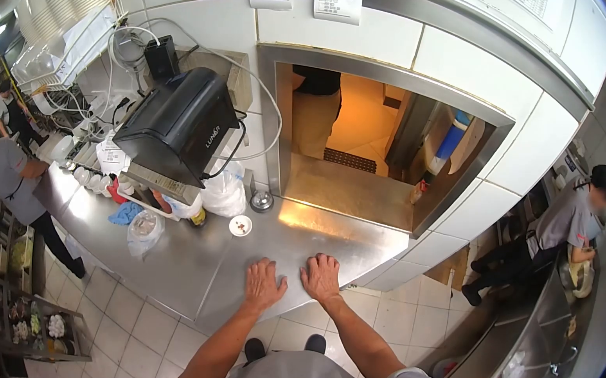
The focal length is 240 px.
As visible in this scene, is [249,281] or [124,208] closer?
[249,281]

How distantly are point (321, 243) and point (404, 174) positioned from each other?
150.0 centimetres

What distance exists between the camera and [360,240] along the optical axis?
29.94 inches

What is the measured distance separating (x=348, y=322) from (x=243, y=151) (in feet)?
1.739

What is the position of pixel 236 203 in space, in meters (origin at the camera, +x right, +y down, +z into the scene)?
(-0.201, 0.046, 0.713)

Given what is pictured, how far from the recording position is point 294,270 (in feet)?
2.269

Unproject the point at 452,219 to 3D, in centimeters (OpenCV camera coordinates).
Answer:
(48.3, 9.6, 65.8)

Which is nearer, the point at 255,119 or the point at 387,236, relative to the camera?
the point at 255,119

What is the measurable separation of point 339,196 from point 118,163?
27.54 inches

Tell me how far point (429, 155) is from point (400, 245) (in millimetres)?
1004

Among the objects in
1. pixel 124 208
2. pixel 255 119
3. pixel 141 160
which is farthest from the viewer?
pixel 124 208

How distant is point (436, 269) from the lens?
60.84 inches

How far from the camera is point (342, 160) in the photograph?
2.060m

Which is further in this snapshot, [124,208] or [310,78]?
[310,78]

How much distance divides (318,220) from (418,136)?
4.427 ft

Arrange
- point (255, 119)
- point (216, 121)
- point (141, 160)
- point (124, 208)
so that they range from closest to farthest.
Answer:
point (216, 121)
point (141, 160)
point (255, 119)
point (124, 208)

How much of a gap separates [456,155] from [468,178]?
0.257ft

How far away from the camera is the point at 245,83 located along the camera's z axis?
1.508ft

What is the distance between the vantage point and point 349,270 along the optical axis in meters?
0.704

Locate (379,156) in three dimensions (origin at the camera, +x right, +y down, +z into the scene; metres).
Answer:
(0.698, -0.295, 2.109)

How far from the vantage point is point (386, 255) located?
0.745 m

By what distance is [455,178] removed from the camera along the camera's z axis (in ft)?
1.827

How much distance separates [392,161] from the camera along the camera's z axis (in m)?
2.058
